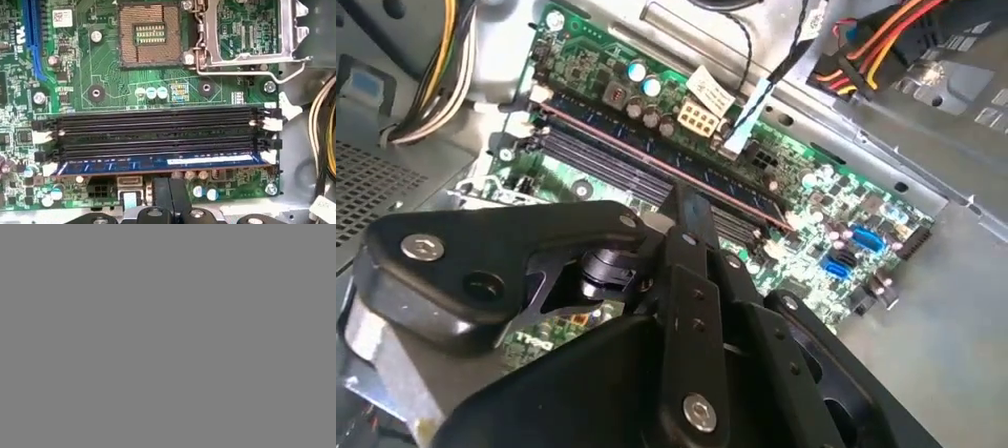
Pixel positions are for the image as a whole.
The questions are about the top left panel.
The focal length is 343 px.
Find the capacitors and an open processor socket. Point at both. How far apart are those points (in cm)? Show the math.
Capacitors: at (199, 192), depth ~ 23.0 cm
Open processor socket: at (148, 34), depth ~ 22.7 cm
Offset in the image plane ~ 11.2 cm
Depth offset = 23.0 - 22.7 = 0.3 cm
Total distance = sqrt(offset in the image plane**2 + depth offset**2) = sqrt(11.2**2 + 0.3**2) = 11.2 cm
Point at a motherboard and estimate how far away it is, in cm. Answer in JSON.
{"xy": [93, 62], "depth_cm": 23.0}
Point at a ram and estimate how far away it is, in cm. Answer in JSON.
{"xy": [156, 163], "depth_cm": 21.8}
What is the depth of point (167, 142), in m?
0.23
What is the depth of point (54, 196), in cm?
23.6
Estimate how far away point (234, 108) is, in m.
0.23
